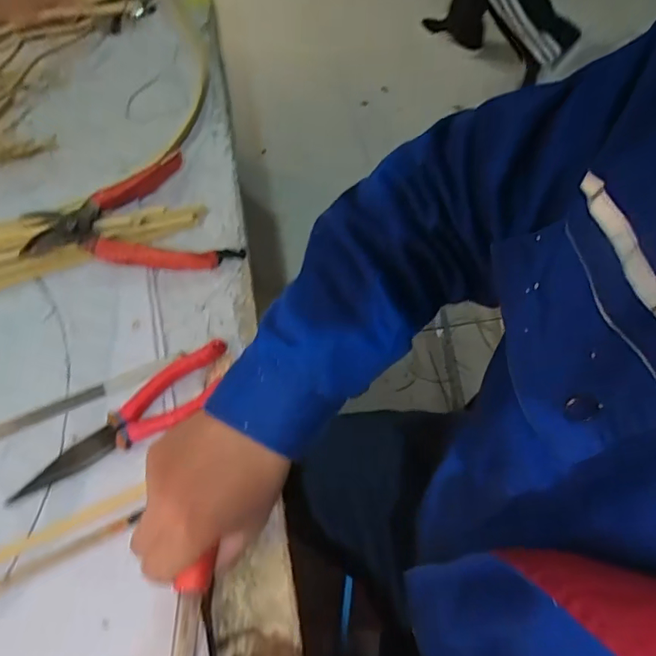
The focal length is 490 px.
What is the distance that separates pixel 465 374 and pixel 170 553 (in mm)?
976

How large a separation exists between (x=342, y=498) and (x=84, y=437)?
0.262 m

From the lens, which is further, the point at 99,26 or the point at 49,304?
the point at 99,26

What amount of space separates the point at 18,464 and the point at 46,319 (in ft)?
0.426

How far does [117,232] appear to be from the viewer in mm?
486

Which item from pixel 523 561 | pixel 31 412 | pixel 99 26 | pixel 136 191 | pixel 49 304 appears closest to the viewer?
pixel 523 561

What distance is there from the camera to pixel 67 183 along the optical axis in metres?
0.536

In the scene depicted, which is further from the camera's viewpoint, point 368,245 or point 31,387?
point 31,387

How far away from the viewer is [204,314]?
45.6 cm

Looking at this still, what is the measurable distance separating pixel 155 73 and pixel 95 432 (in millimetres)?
439

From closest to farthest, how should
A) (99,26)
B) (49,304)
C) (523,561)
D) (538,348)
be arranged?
(523,561)
(538,348)
(49,304)
(99,26)

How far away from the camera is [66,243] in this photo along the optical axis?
459 mm

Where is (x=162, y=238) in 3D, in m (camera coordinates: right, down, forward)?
(-0.168, -0.091, 0.496)

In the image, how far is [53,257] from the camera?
0.459 m

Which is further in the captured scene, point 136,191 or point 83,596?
point 136,191

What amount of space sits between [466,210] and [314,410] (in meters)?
0.167

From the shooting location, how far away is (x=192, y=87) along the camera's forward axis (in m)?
0.550

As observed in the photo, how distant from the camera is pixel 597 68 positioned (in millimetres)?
279

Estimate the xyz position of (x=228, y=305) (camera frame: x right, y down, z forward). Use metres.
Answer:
(-0.093, -0.021, 0.457)

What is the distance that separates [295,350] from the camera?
32.2 cm

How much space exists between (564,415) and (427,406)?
37.45 inches

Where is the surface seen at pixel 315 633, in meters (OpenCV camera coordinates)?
(-0.024, 0.601, 0.959)

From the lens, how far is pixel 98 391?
1.343 feet
